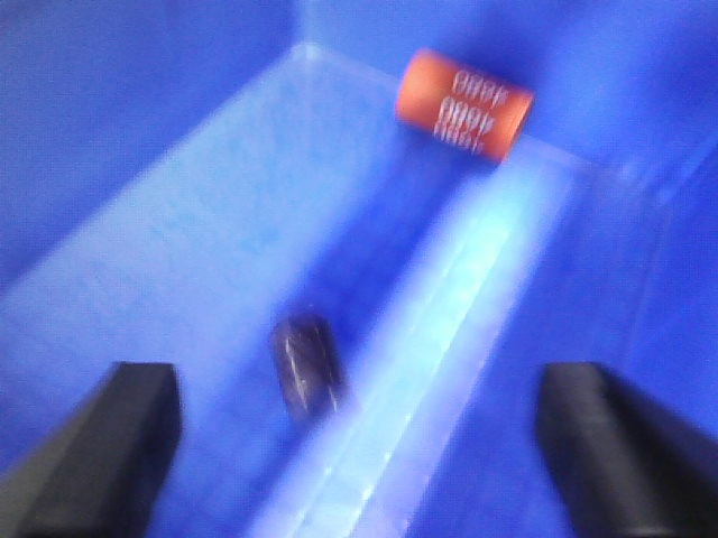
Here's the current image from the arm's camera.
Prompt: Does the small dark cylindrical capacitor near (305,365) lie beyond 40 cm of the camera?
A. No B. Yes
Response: A. No

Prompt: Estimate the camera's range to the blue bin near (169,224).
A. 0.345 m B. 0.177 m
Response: A. 0.345 m

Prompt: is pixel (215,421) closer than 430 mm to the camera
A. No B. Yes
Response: B. Yes

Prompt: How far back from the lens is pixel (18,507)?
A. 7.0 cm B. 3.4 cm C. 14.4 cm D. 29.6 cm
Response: A. 7.0 cm

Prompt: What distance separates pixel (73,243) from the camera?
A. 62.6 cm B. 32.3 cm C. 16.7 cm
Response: B. 32.3 cm

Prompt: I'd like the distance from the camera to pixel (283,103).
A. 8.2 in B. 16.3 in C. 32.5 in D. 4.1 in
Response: B. 16.3 in

